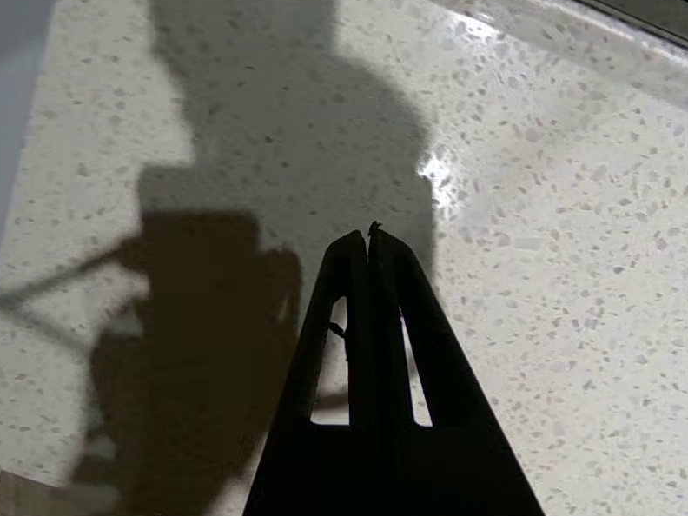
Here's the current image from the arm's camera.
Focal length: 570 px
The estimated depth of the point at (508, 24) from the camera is 0.222 metres.
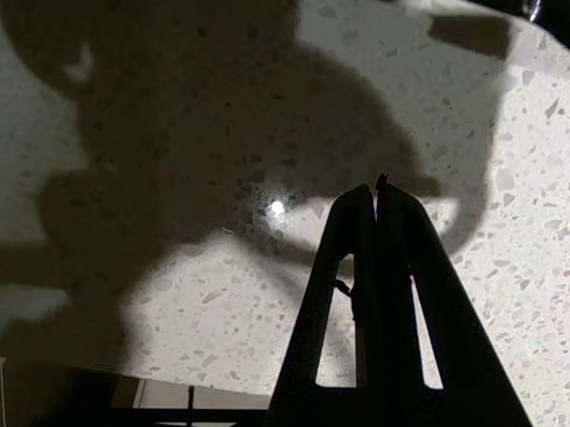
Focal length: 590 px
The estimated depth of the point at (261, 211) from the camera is 0.177 metres.
